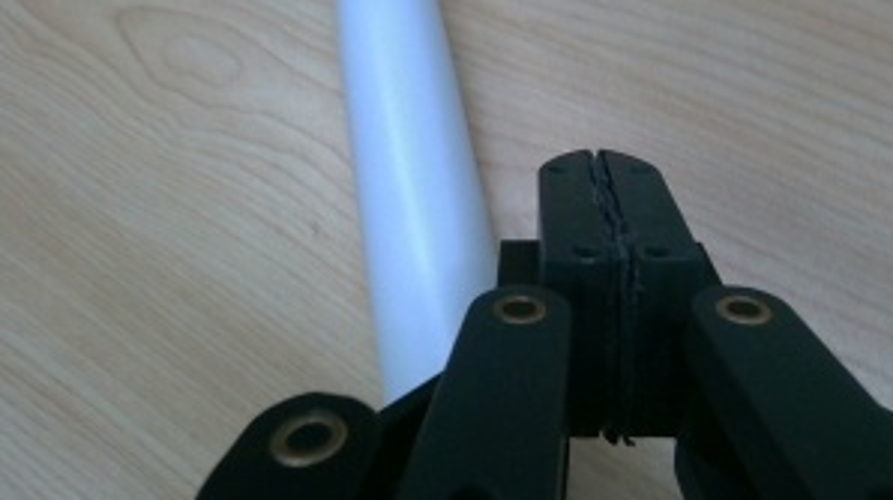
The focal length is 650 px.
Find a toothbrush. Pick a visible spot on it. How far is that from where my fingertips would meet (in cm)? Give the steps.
Where the fingertips would meet: at (589, 199), depth ≈ 11.2 cm
Toothbrush: at (421, 205), depth ≈ 13.1 cm
Ahead = object depth − fingertip depth = 13.1 − 11.2 = 1.9 cm
Right of the fingertips ≈ -3.2 cm
Down from the fingertips ≈ 0.2 cm
Total distance = √(ahead² + right² + down²) = √(1.9² + (-3.2)² + 0.2²) = 3.7 cm
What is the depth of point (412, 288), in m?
0.111
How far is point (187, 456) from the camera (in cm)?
12.8
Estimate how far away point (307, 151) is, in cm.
15.3
